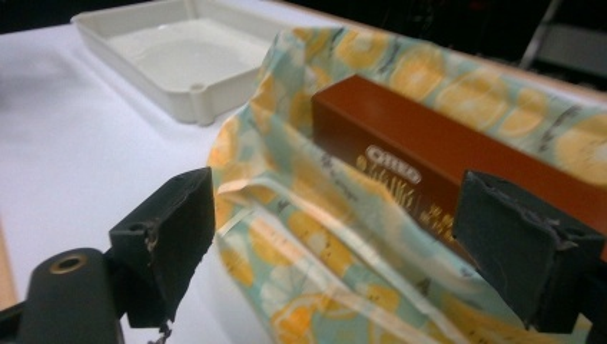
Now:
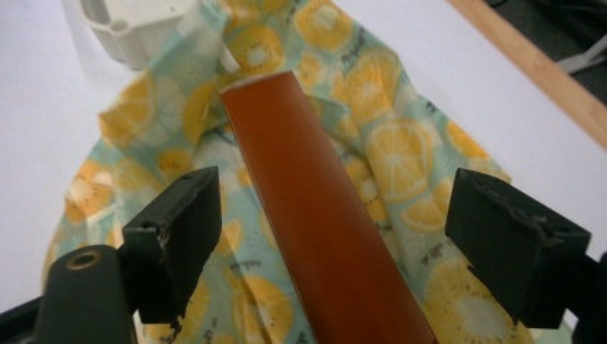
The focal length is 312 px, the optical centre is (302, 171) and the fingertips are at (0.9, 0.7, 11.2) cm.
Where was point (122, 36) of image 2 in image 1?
[200, 94]
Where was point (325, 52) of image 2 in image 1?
[365, 70]
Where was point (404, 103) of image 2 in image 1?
[455, 67]
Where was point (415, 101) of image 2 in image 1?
[463, 61]
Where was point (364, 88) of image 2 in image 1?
[411, 78]
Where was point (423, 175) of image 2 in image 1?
[500, 99]
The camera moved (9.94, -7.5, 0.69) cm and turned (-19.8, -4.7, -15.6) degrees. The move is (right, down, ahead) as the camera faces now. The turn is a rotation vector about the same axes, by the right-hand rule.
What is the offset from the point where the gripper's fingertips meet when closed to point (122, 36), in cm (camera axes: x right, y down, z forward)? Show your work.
In image 1: (200, 94)
Lens distortion: small
Corrected for the turn = (200, 94) rotated by (19.8, 4.7, 15.6) degrees = (256, -59)
Disparity in x = 256 − 122 = 134 px
Pixels from centre = 256 − 302 = -46 px
Depth = (focal length × move right − pixels from centre × move ahead) ÷ disparity = (312 × 9.94 − (-46) × 0.69) ÷ 134 = (3101.28 − (-31.74)) ÷ 134 = 3133.02 ÷ 134 = 23.4 cm
Right of the camera ≈ -13.7 cm
Down from the camera ≈ -10.2 cm
From the fingertips = (right, down, depth) − fingertips = (-13.7, -10.2, 23.4) − (0.9, 0.7, 11.2) = (-14.6, -10.9, 12.2) cm
Between the fingers? no
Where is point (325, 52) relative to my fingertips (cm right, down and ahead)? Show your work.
In image 1: (365, 70)
Lens distortion: small
Corrected for the turn = (365, 70) rotated by (19.8, 4.7, 15.6) degrees = (454, -42)
Disparity in x = 454 − 325 = 129 px
Pixels from centre = 454 − 302 = 152 px
Depth = (focal length × move right − pixels from centre × move ahead) ÷ disparity = (312 × 9.94 − 152 × 0.69) ÷ 129 = (3101.28 − 104.88) ÷ 129 = 2996.4 ÷ 129 = 23.2 cm
Right of the camera = (x − centre x) × depth ÷ focal length = (325 − 302) × 23.2 ÷ 312 = 1.7 cm
Down from the camera = (y − centre y) × depth ÷ focal length = (52 − 171) × 23.2 ÷ 312 = -8.8 cm
From the fingertips = (right, down, depth) − fingertips = (1.7, -8.8, 23.2) − (0.9, 0.7, 11.2) = (0.8, -9.5, 12.0) cm
Between the fingers? no
